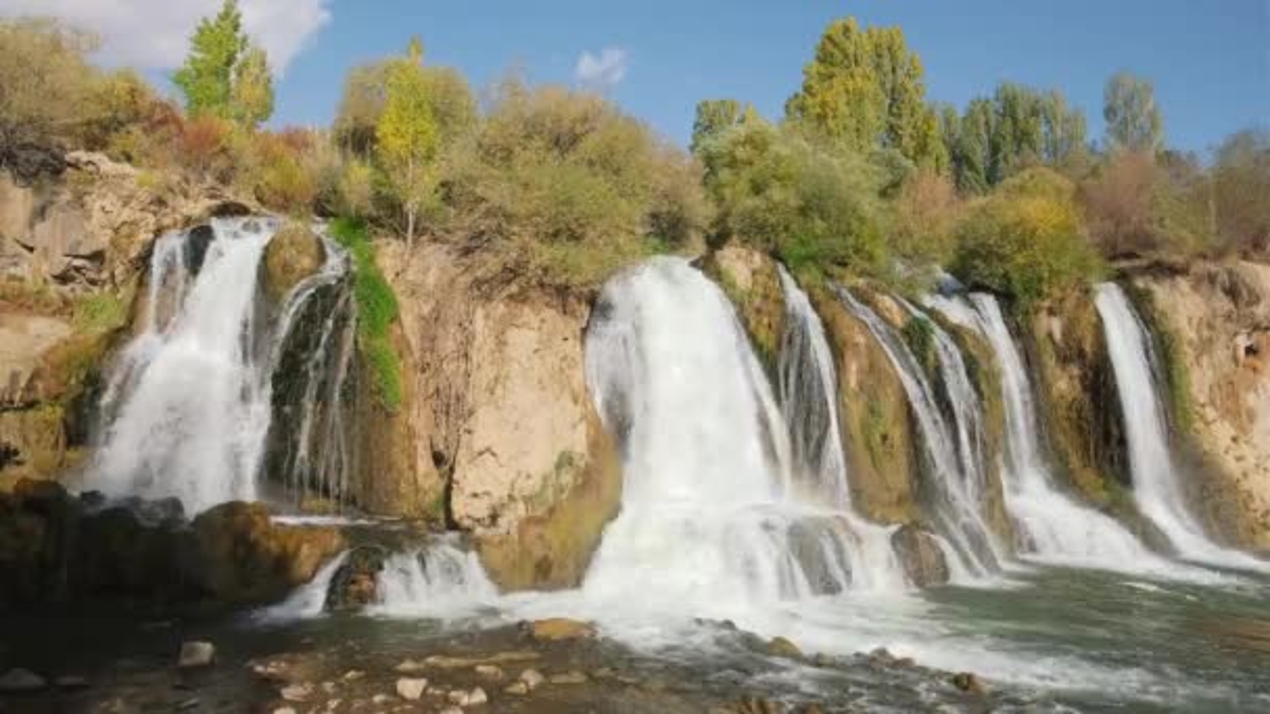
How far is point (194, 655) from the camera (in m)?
10.22
